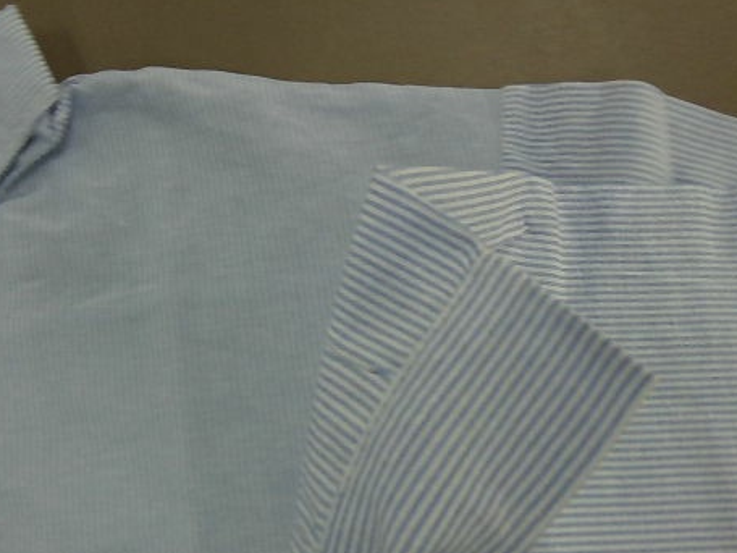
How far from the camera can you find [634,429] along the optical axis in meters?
0.252

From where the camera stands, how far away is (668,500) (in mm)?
246

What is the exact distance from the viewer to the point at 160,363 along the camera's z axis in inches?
10.74

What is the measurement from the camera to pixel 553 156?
0.273 m

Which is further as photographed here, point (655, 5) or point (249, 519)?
point (655, 5)

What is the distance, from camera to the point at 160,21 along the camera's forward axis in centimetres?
30.3

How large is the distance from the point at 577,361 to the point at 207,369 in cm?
14.9

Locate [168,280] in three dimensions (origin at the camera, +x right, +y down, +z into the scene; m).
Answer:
(-0.076, 0.002, 0.279)

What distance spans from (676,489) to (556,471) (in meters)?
0.108

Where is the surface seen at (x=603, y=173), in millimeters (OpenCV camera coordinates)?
(83, -36, 270)

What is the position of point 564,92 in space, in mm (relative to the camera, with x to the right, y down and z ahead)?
(72, -67, 277)

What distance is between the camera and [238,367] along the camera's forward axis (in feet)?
0.884

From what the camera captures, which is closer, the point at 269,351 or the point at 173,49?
the point at 269,351

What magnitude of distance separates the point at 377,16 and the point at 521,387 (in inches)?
7.15

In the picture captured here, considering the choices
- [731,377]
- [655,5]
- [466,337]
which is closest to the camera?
[466,337]

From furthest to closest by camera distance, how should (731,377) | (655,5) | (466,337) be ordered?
(655,5)
(731,377)
(466,337)

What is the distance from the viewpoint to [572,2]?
285 millimetres

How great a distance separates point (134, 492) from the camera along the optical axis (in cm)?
26.3

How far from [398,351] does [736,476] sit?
0.452 ft

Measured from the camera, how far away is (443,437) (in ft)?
0.526

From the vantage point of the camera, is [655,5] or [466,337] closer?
[466,337]

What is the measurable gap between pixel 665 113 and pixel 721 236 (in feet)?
0.157

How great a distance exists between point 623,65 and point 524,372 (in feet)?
0.525
